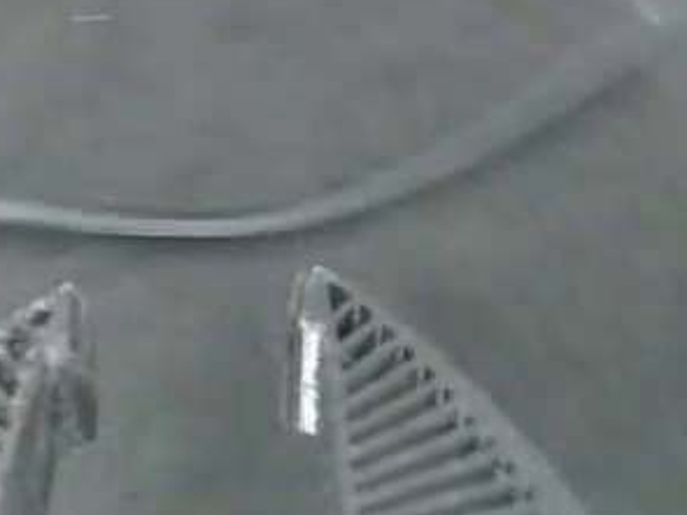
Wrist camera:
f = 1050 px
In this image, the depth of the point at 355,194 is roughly 17.7cm.
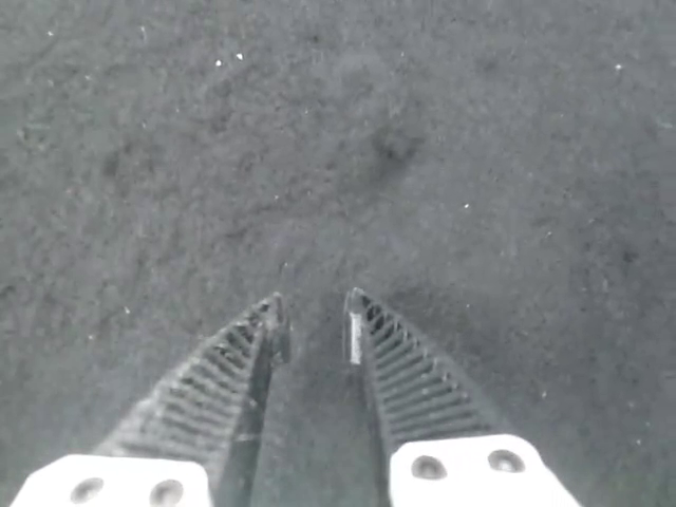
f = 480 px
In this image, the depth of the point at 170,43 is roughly 14.7cm.
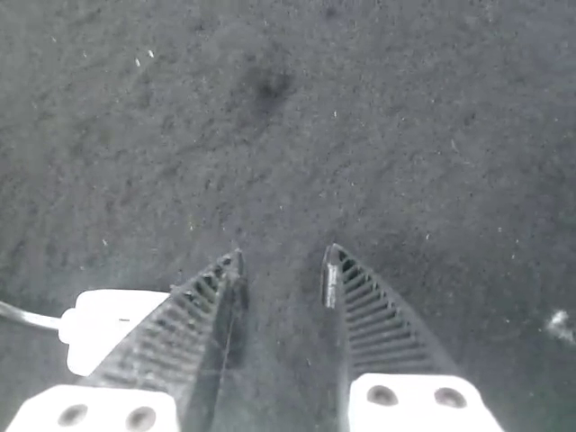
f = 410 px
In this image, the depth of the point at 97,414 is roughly 7.2cm.
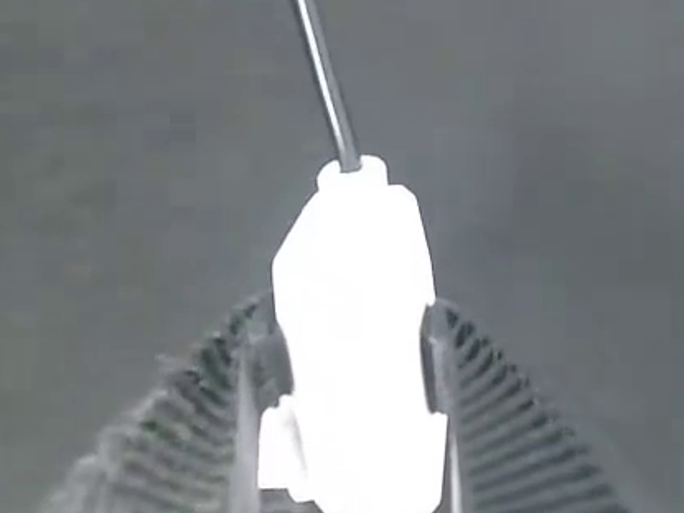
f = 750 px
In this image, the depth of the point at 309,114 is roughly 21.9cm.
